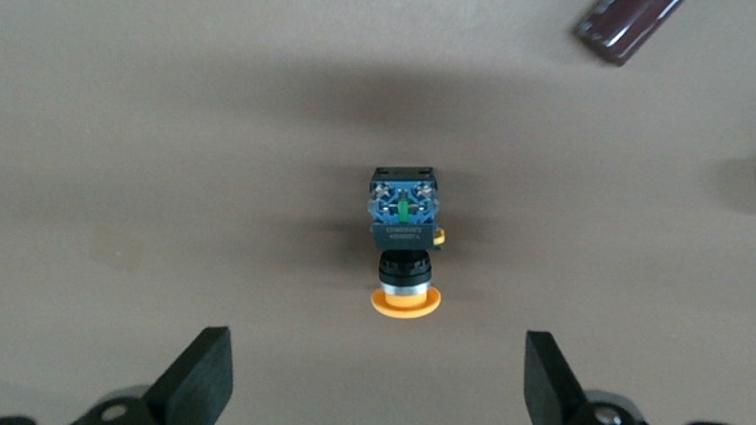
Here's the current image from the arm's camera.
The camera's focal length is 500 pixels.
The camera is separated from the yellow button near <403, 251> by 27.4 cm.
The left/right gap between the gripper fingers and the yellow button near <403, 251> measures 0.5 cm to the right.
